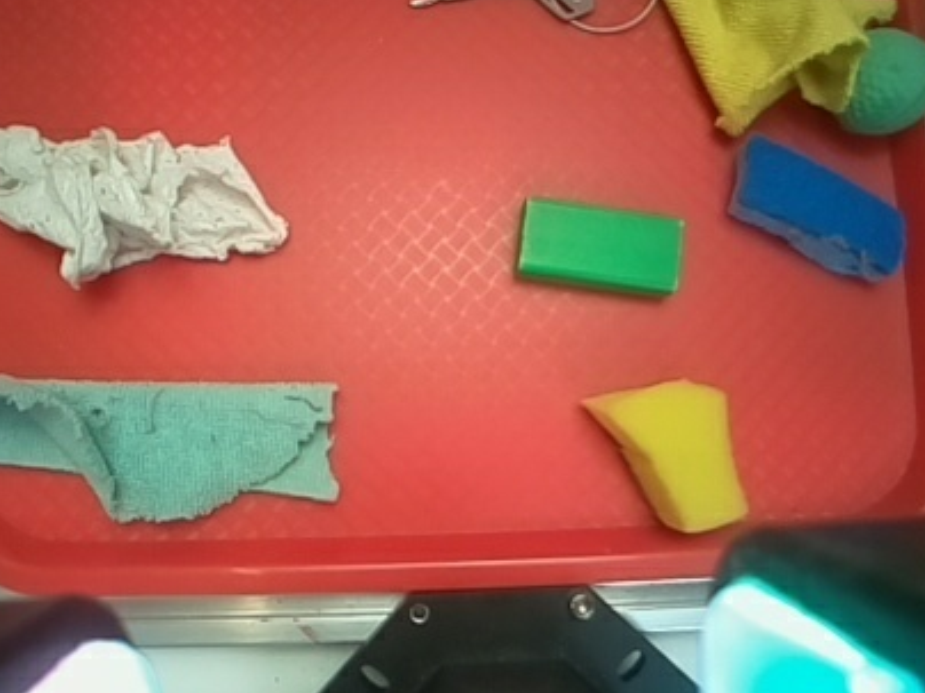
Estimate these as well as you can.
Which half of a mirrored copy of this photo contains the blue sponge near [820, 211], right or left?
a. right b. left
-> b. left
Compared with the blue sponge near [820, 211], does the yellow sponge near [674, 458] have more room between it and the photo's bottom edge?
a. yes b. no
-> b. no
If the gripper were lined up over the blue sponge near [820, 211] but meant to reach the yellow sponge near [674, 458], which way should it shift in the image, left or right?
a. left b. right
-> a. left
Reading the image from its top edge downward, does the yellow sponge near [674, 458] come before the blue sponge near [820, 211]?
a. yes b. no
-> b. no
